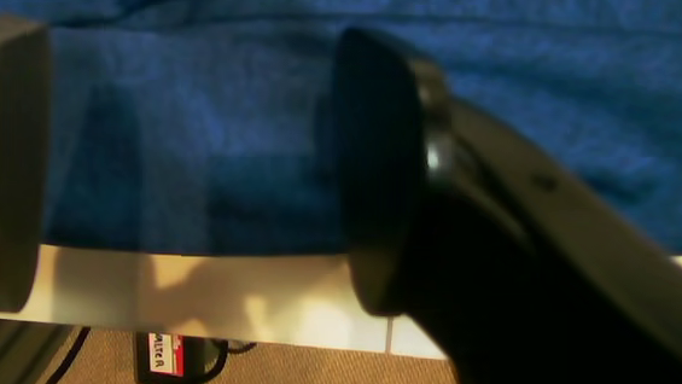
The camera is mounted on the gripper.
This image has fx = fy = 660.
From this vantage point, how far off is the surface at (250, 93)? Use mm. Digits only. Answer: 173
what depth is the surface at (339, 261) at
Use mm. Digits only. Answer: 203
Who's farther from the camera here, the surface at (342, 279) or the surface at (110, 185)? Answer: surface at (342, 279)
Say the depth of the surface at (138, 234). Use mm. Digits only. Answer: 184
